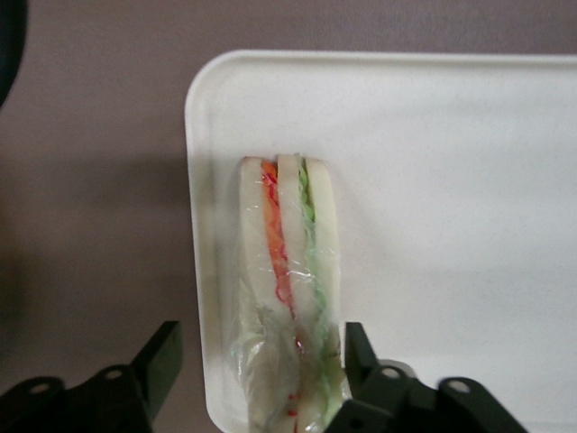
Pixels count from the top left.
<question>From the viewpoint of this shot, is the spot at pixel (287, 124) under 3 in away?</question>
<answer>No</answer>
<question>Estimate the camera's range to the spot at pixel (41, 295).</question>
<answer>Around 9.5 in</answer>
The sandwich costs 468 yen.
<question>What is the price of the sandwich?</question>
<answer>468 yen</answer>
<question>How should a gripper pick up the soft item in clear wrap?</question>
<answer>Grip it gently by its sides so the soft bread and filling aren't squashed.</answer>
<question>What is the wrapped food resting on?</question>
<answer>The wrapped sandwich is resting on a white tray.</answer>
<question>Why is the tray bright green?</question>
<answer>It isn't green; it's white.</answer>
